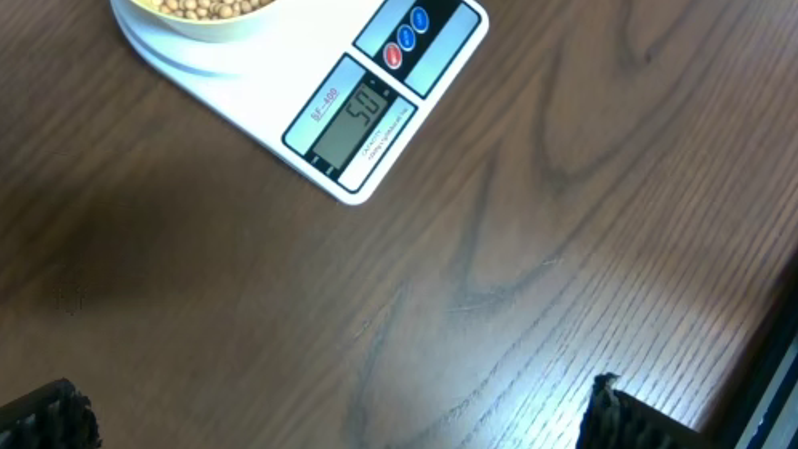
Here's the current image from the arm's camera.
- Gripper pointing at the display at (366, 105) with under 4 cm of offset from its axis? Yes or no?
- yes
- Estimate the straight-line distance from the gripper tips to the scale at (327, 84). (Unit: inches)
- approx. 9.7 in
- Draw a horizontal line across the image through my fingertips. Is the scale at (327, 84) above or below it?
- above
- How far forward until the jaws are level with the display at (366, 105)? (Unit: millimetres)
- approx. 244 mm
